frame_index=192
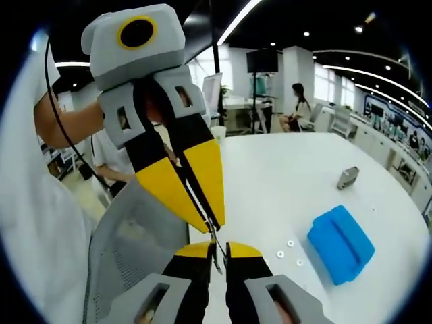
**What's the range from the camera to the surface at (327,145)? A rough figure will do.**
65 cm

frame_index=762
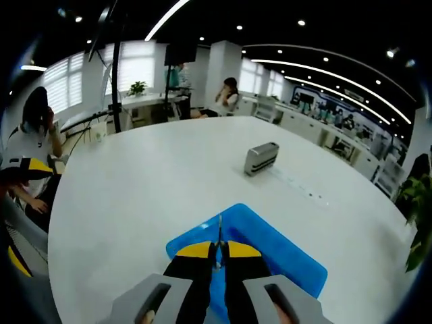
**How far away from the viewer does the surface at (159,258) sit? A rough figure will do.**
16 cm

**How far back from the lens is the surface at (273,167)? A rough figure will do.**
41 cm

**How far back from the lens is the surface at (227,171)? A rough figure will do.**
36 cm

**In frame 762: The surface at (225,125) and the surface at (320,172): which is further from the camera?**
the surface at (225,125)

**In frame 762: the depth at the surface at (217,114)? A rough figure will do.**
202 cm

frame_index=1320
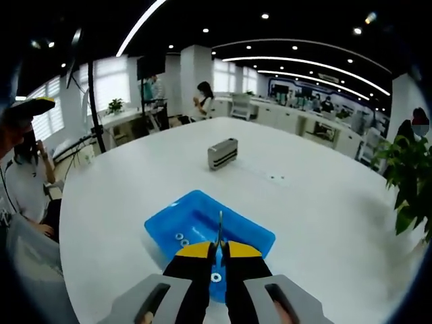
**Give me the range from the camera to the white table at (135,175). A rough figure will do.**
39 cm

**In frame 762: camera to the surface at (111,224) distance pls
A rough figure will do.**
18 cm

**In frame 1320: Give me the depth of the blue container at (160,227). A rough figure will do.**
22 cm

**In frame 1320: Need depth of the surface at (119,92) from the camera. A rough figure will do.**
291 cm

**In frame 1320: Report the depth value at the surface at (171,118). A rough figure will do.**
428 cm

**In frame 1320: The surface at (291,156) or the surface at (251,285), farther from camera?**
the surface at (291,156)

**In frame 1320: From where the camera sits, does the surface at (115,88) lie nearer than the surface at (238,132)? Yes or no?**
no

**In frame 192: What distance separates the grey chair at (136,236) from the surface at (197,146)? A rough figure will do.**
21 cm

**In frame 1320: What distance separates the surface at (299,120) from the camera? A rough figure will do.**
217 cm

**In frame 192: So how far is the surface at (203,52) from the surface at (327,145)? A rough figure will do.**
435 cm

